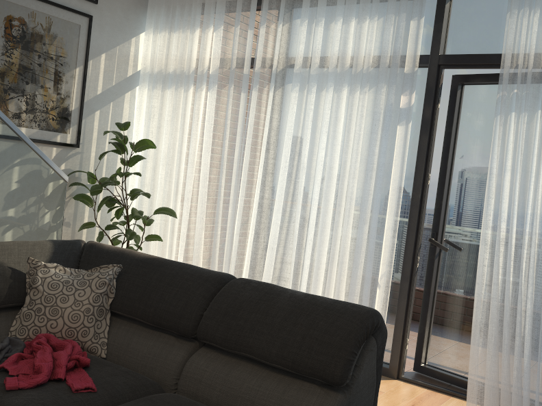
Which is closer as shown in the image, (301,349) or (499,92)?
(301,349)

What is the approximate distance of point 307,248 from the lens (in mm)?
4005

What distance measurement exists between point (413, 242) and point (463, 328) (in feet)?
2.08

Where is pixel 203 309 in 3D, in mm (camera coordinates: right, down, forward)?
(-265, 418, 2387)

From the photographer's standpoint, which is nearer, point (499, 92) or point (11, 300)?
point (11, 300)

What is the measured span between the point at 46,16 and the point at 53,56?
0.27 m

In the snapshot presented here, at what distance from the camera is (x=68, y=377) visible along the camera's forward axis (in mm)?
2089

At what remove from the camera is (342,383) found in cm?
199

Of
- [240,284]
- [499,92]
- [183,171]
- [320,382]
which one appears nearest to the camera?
[320,382]

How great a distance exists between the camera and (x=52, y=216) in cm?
309

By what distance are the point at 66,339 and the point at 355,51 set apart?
96.0 inches

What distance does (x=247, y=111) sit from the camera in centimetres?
467

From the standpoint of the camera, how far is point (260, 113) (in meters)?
4.26

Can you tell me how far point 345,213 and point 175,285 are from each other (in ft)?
5.25

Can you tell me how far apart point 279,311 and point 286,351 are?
0.56 feet

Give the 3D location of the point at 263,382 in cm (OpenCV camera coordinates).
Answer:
(-3, 63, 213)

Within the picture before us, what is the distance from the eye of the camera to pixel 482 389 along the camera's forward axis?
10.0ft

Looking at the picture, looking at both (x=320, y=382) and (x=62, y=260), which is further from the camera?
(x=62, y=260)

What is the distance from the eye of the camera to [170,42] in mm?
4706

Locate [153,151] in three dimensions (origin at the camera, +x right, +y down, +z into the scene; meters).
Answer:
(-0.93, -0.41, 4.80)

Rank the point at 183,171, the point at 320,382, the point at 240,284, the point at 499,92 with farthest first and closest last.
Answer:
the point at 183,171
the point at 499,92
the point at 240,284
the point at 320,382

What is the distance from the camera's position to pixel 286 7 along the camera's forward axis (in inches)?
164

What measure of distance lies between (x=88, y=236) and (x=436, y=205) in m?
2.64
